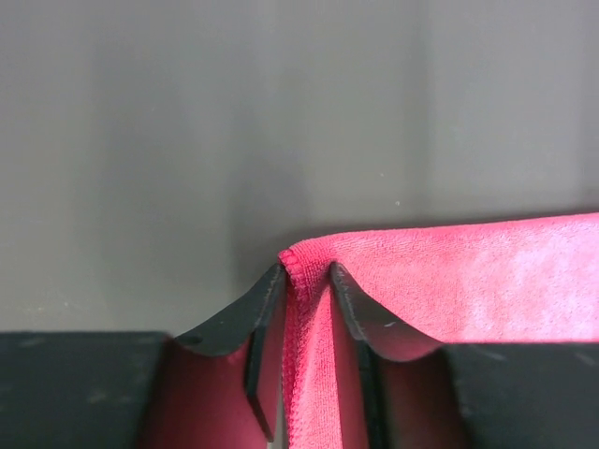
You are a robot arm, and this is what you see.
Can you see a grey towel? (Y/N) N
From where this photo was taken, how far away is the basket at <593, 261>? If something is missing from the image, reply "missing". missing
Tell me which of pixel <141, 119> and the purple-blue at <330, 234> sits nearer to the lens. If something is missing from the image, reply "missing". missing
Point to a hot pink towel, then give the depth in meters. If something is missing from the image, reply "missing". <468, 271>, 0.175 metres
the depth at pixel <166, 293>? roughly 0.137 metres
